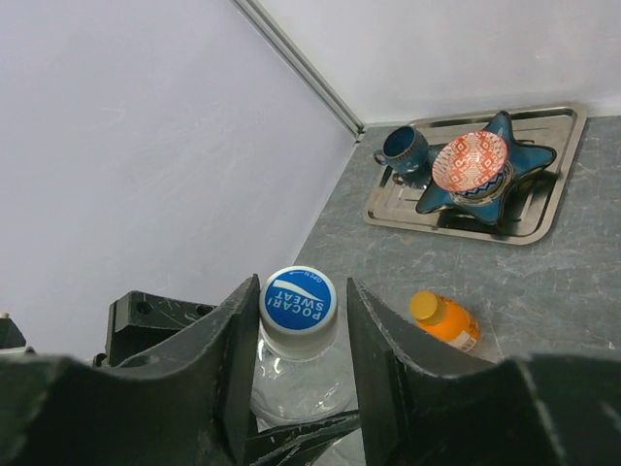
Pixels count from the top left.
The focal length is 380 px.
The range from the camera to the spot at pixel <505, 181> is 23.5 inches.
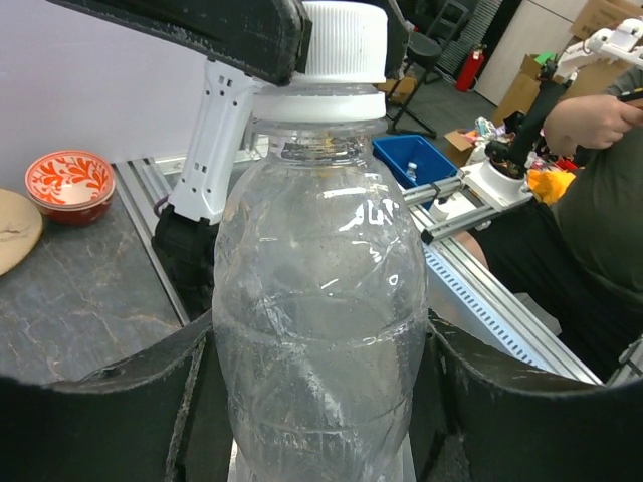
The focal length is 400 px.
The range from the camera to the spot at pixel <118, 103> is 26.3 inches.
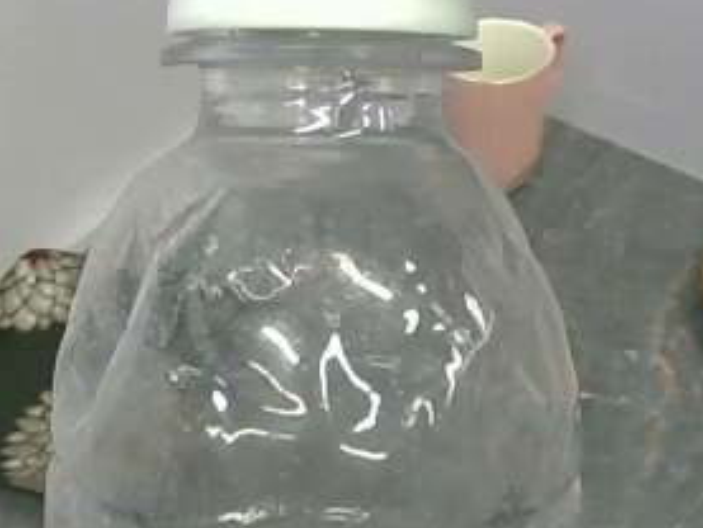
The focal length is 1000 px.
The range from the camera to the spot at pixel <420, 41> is 3.7 inches.
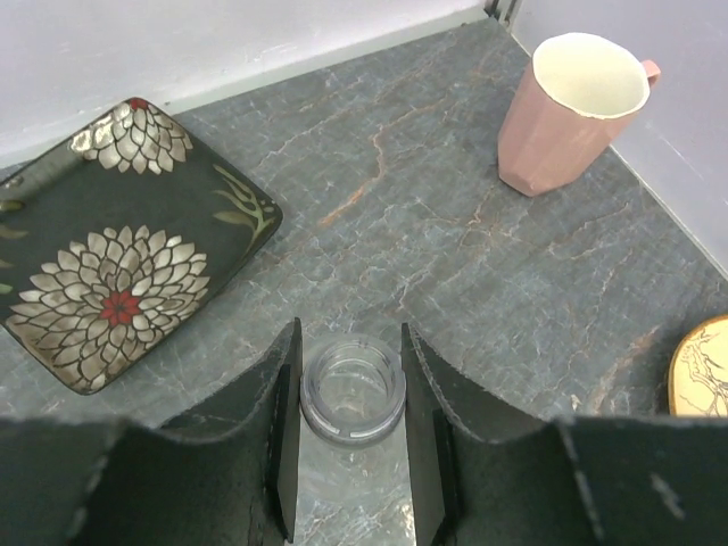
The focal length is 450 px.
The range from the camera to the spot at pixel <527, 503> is 1.9 inches.
